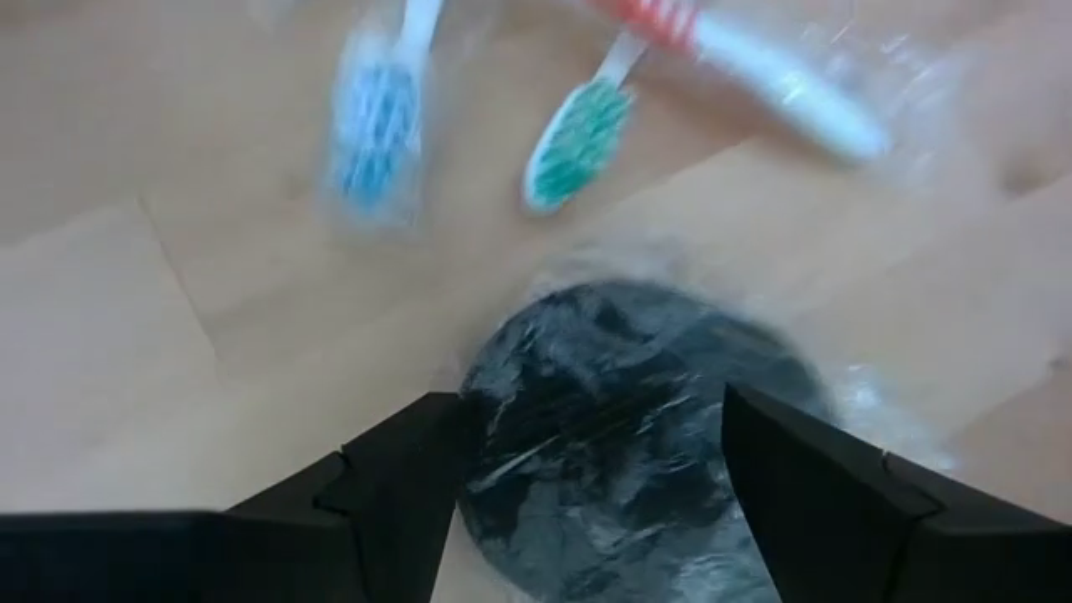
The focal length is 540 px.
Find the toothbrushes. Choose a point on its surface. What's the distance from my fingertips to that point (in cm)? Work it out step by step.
Where the fingertips would meet: pixel (590, 402), depth ~ 11.0 cm
Toothbrushes: pixel (578, 144), depth ~ 12.3 cm
Ahead = object depth - fingertip depth = 12.3 - 11.0 = 1.3 cm
Right of the fingertips ~ -0.1 cm
Down from the fingertips ~ -5.6 cm
Total distance = sqrt(ahead**2 + right**2 + down**2) = sqrt(1.3**2 + (-0.1)**2 + (-5.6)**2) = 5.7 cm
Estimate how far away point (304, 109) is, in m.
0.121
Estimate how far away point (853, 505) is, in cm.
6.7
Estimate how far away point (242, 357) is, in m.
0.116
